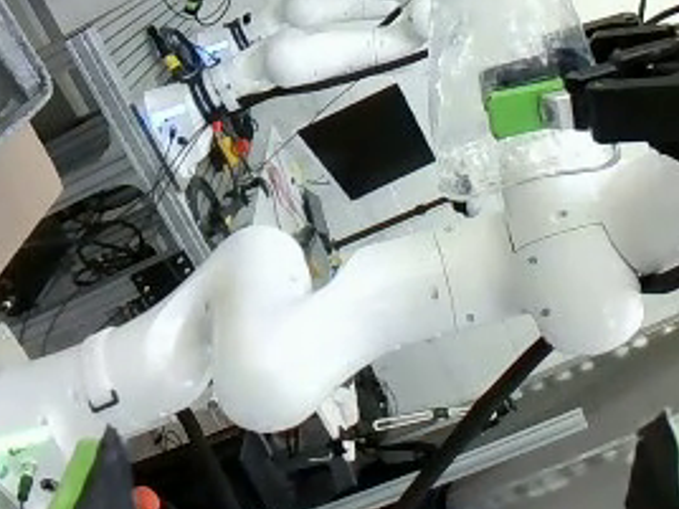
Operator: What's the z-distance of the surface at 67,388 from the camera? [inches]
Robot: It's 36.9 in away.
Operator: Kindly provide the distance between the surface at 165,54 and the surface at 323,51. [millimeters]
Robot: Around 473 mm, point to point.
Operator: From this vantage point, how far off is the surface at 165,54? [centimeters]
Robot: Roughly 236.4 cm.
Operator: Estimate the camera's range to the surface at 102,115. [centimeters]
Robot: Depth: 198.1 cm.
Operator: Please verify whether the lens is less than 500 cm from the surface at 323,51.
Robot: Yes.
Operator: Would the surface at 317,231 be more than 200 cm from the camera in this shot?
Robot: Yes.
